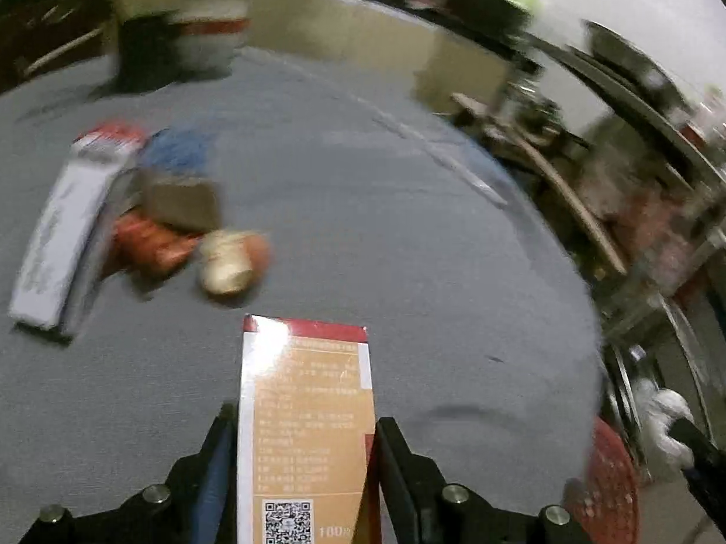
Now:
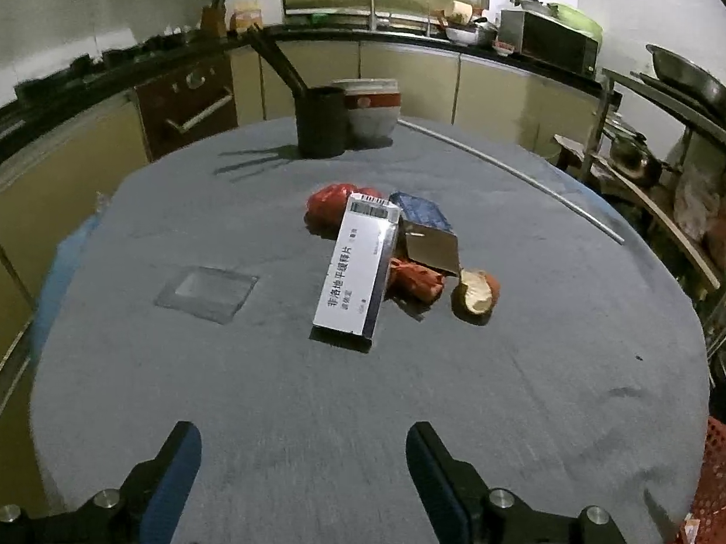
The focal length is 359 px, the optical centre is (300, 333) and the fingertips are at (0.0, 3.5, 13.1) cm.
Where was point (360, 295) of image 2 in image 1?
[59, 274]
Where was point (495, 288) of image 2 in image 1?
[260, 257]
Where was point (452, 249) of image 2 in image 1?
[209, 203]
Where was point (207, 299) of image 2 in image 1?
out of view
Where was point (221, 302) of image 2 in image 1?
out of view
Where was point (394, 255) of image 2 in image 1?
[126, 216]
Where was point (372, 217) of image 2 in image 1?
[96, 167]
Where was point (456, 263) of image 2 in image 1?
[217, 221]
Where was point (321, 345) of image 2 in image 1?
[17, 341]
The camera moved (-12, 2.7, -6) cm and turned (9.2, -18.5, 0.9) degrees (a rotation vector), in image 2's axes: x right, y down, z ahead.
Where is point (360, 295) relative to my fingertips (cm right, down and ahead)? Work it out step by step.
Match in image 1: (59, 274)
Lens distortion: too large to triangulate
Estimated depth ≈ 26.4 cm
Right of the camera = (x - centre x) * depth / focal length = (360 - 300) * 26.4 / 359 = 4.4 cm
Down from the camera = (y - centre y) * depth / focal length = (295 - 333) * 26.4 / 359 = -2.8 cm
From the fingertips = (right, down, depth) - fingertips = (4.4, -2.8, 26.4) - (0.0, 3.5, 13.1) = (4.4, -6.3, 13.3) cm
Between the fingers? no
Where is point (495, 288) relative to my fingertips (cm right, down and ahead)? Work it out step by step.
Match in image 1: (260, 257)
Lens distortion: too large to triangulate
Estimated depth ≈ 26.5 cm
Right of the camera ≈ 16.1 cm
Down from the camera ≈ -3.7 cm
From the fingertips = (right, down, depth) - fingertips = (16.1, -3.7, 26.5) - (0.0, 3.5, 13.1) = (16.1, -7.2, 13.4) cm
Between the fingers? no
